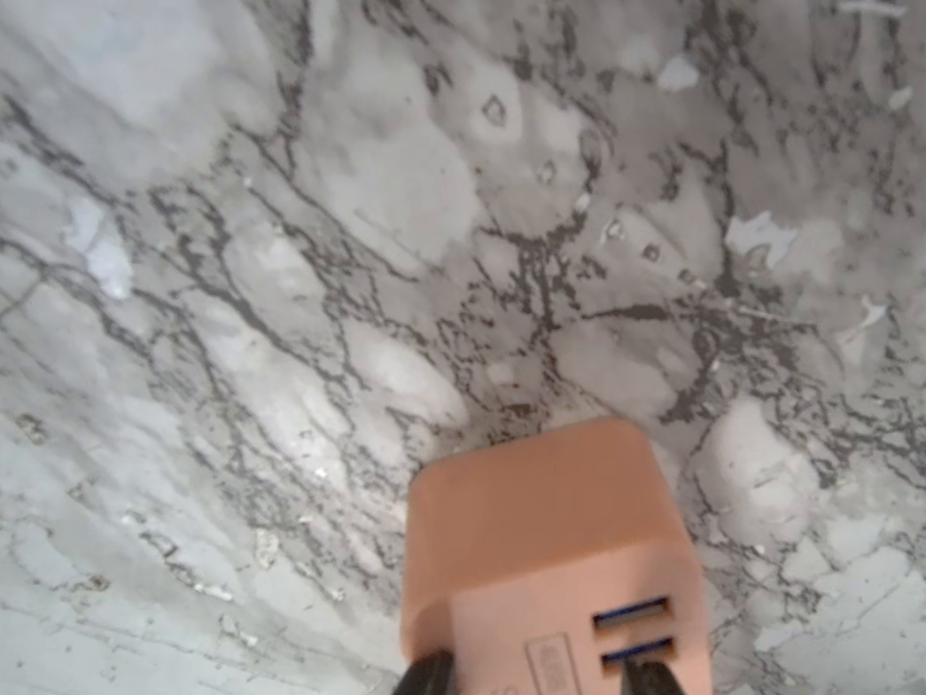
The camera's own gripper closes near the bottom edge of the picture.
### What do the fingertips have to move, sideways, up/down and forward/back, to reach the socket at [554, 574]? Use a full sentence.
From the current fingertip position, the socket at [554, 574] is reached by moving 0.3 centimeters to the right, 1.8 centimeters up and 0.5 centimeters forward.

